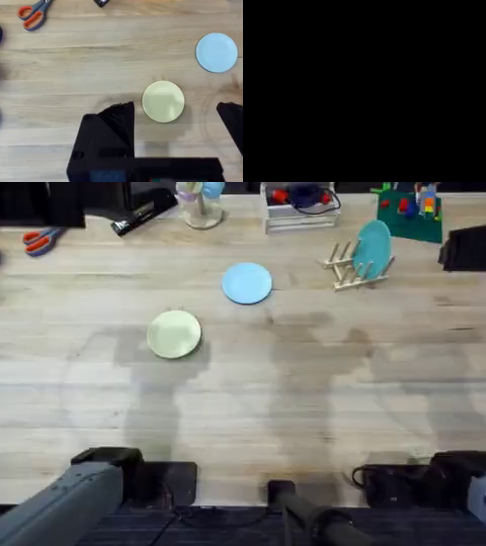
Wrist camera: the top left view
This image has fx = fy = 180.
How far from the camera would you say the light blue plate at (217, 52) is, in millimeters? Its depth is about 504 mm.
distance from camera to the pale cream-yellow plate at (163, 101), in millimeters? It's about 507 mm away.
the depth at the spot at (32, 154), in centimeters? I'd estimate 52.4 cm.
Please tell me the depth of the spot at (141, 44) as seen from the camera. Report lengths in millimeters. 530 mm, roughly.
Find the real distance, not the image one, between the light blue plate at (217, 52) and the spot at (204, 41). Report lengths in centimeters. Looks like 4.6 cm.
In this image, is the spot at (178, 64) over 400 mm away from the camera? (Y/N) Y.
